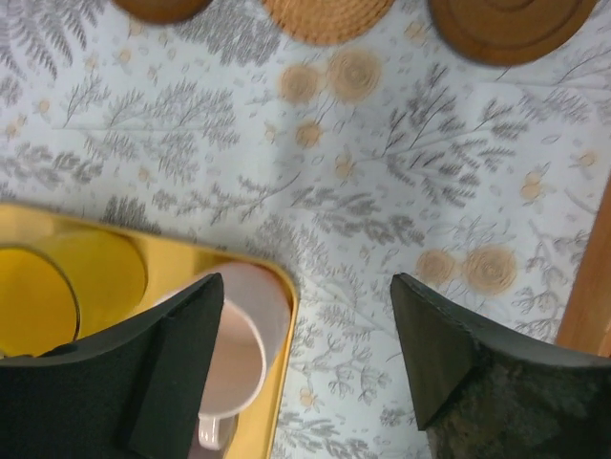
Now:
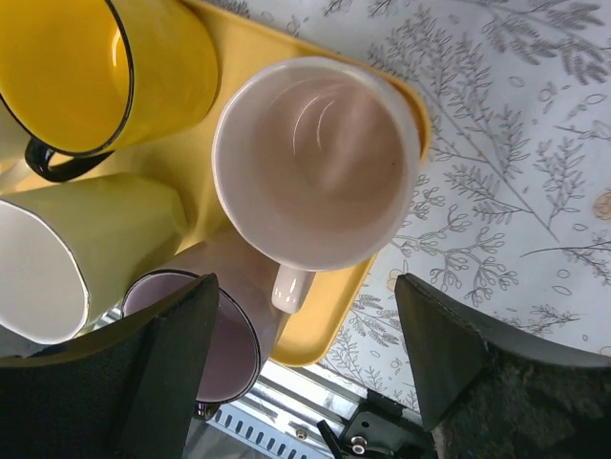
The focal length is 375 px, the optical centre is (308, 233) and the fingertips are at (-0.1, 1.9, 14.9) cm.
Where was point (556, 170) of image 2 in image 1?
[387, 299]
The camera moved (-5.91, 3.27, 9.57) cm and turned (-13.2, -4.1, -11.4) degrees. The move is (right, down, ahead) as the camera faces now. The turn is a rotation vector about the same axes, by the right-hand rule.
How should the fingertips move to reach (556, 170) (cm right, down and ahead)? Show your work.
Match in image 1: (387, 299)
Lens distortion: small
Without the rotation = (387, 299) rotated by (13.2, 4.1, 11.4) degrees = (408, 230)
Shift in x = 408 - 556 = -148 px
Pixels from centre = 408 - 308 = 100 px
Depth = (focal length · move right - pixels from centre · move ahead) / shift = (375 · (-5.91) - 100 · 9.57) / (-148) = (-2216.25 - 957) / (-148) = -3173.25 / (-148) = 21.4 cm
Right of the camera ≈ 14.3 cm
Down from the camera ≈ -3.7 cm
Offset = (right, down, depth) - fingertips = (14.3, -3.7, 21.4) - (-0.1, 1.9, 14.9) = (14.4, -5.6, 6.5) cm
If I closed now, would that point be between the fingertips? no
